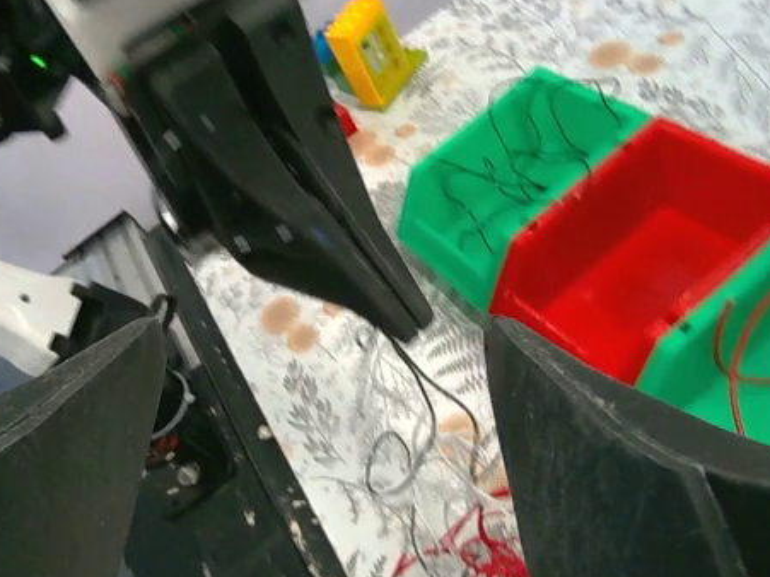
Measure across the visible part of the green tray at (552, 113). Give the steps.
True span ~ 18.5 cm
Edges: (429, 265), (581, 83)
Span in the image = sqrt((581 - 429)**2 + (265 - 83)**2) = 237 px
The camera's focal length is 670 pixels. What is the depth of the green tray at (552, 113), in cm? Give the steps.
Distance = focal length * true span / span in the image = 670 * 18.5 / 237 = 52.3 cm
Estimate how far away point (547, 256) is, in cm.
47.2
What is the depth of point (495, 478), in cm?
44.2
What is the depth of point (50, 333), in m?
0.477
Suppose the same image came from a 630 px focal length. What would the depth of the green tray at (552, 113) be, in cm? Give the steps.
Distance = focal length * true span / span in the image = 630 * 18.5 / 237 = 49.2 cm
